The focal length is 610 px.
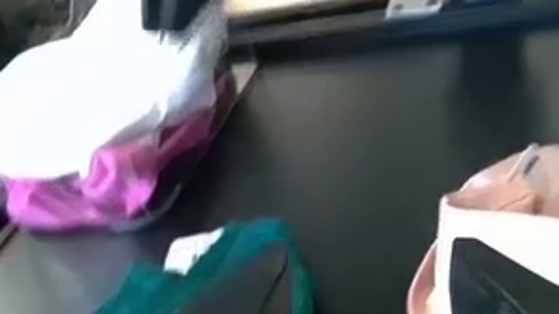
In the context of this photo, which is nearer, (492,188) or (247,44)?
(492,188)

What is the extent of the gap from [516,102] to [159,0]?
0.255 metres

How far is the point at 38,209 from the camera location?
46.5cm

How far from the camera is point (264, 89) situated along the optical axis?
0.545 m

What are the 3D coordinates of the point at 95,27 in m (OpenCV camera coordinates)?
(-0.133, -0.095, 0.455)

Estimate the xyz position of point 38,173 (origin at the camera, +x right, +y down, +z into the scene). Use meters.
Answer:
(-0.168, 0.012, 0.440)

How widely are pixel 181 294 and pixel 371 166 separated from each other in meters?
0.152

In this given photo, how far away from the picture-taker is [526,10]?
0.478 m

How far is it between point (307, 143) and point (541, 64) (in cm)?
18.0

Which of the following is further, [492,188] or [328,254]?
[328,254]

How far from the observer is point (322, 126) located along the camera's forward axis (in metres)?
0.466

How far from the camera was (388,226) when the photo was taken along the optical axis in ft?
1.173

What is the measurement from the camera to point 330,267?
34.8 cm

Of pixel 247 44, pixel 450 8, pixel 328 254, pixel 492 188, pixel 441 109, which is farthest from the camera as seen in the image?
pixel 247 44

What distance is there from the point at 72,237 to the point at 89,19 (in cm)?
16.4

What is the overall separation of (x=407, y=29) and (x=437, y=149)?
0.557 feet

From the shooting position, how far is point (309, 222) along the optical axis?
38.4 centimetres

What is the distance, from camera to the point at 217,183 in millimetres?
454

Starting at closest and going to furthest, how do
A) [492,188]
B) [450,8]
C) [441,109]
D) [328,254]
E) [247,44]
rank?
1. [492,188]
2. [328,254]
3. [441,109]
4. [450,8]
5. [247,44]

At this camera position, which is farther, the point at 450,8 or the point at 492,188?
the point at 450,8

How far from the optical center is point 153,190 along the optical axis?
439mm

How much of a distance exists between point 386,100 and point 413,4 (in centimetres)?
11.6

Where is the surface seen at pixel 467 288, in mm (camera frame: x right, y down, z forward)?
(29, 20, 93)
